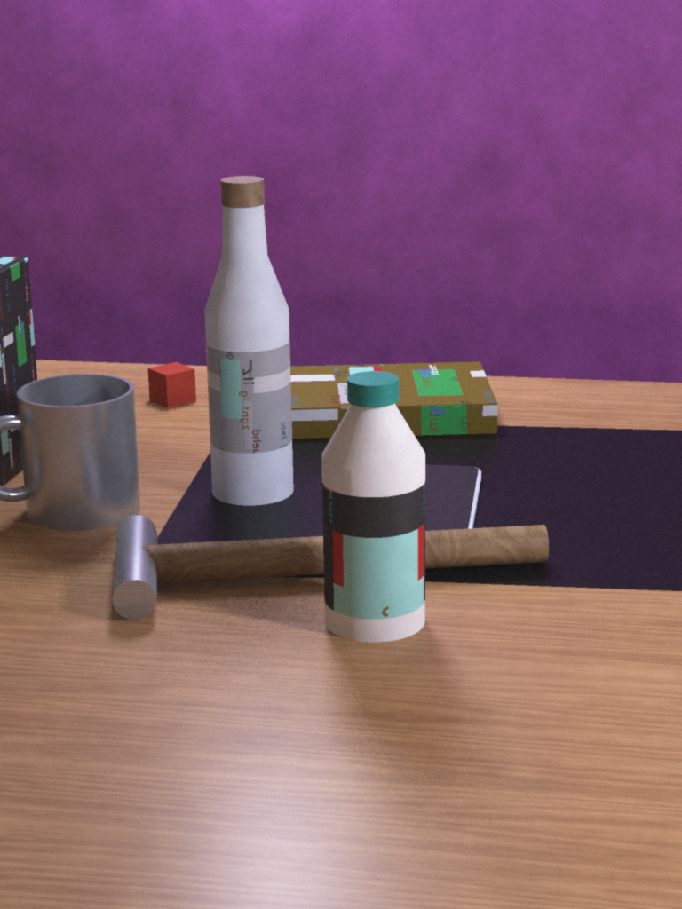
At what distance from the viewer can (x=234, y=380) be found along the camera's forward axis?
1.177m

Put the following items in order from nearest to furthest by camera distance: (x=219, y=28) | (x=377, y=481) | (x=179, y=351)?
(x=377, y=481)
(x=219, y=28)
(x=179, y=351)

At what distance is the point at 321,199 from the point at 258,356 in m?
0.536

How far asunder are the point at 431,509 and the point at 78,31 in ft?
2.446

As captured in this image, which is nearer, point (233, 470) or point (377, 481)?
point (377, 481)

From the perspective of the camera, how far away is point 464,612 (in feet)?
3.370

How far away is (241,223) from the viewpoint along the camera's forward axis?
3.789 feet

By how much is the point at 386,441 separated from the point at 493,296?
741 millimetres

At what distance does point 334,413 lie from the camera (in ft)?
4.409

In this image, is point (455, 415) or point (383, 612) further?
point (455, 415)

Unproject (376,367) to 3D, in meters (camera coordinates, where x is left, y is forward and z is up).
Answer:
(-0.030, 1.450, 0.075)

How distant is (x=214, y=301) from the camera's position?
1173mm

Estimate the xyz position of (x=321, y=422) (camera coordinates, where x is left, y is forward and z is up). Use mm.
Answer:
(16, 1346, 25)

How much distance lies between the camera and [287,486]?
1.218 m

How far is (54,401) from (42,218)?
569 millimetres

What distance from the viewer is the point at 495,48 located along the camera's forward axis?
159.5 centimetres

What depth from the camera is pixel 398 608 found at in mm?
986
